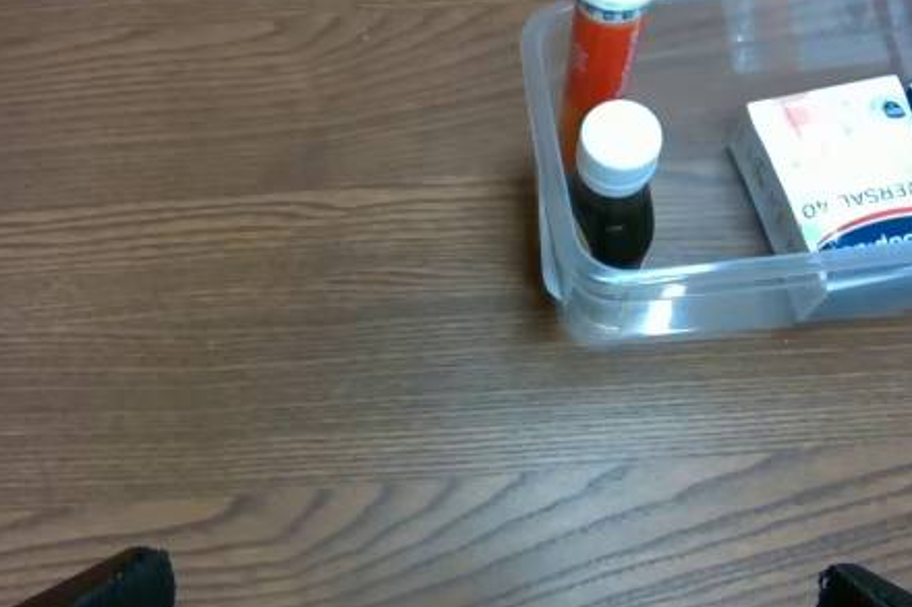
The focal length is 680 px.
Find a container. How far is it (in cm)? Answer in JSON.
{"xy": [749, 40], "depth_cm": 30.7}
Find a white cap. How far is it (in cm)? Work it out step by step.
Location: (620, 141)
Edges: (609, 194), (628, 101)
Apparent span = √((628 − 609)² + (194 − 101)²) = 95 px
Physical span ≈ 3.4 cm
Distance = focal length × physical span ÷ apparent span = 680 × 3.4 ÷ 95 = 24.3 cm
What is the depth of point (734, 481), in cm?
31.4
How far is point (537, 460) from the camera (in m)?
0.317
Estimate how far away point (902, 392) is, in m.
0.328
